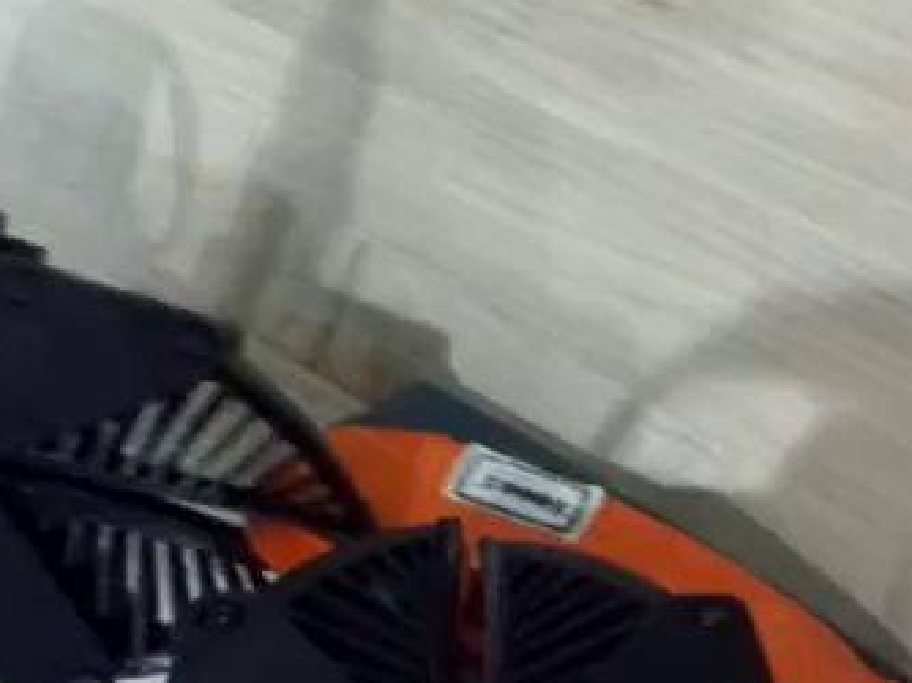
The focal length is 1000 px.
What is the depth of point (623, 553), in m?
0.24
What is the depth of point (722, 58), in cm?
28.2
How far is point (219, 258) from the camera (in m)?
0.34
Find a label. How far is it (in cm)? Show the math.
Pixel: (525, 493)
Opposite edges: (455, 467), (591, 516)
Span in the image = √((591 − 455)² + (516 − 467)²) = 145 px
True span ≈ 3.7 cm
Distance = focal length × true span ÷ span in the image = 1000 × 3.7 ÷ 145 = 25.5 cm
